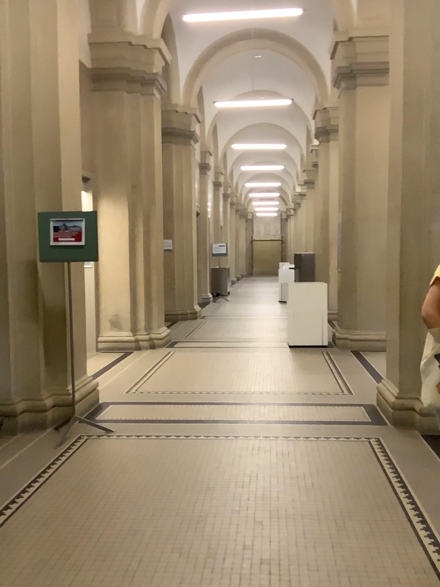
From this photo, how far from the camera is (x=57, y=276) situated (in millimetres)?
4741

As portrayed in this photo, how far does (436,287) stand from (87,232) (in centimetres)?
289

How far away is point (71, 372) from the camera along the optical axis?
15.8 ft

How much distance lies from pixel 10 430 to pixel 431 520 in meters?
3.29

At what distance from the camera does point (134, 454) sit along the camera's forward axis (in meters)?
4.23

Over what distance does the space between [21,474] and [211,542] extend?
162 centimetres

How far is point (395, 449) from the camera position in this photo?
4204mm

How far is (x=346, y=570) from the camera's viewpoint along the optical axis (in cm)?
267

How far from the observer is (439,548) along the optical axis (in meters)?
2.84

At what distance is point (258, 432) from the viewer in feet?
15.2

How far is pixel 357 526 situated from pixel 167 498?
1.11 m

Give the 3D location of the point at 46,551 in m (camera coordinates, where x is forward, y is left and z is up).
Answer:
(2.89, 0.85, -1.27)

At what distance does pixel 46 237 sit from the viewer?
4.72 metres

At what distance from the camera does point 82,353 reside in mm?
4939

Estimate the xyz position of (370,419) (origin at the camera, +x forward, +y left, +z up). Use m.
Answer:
(4.89, -1.27, -1.06)

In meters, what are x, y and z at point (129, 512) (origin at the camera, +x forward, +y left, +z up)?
(3.31, 0.51, -1.24)
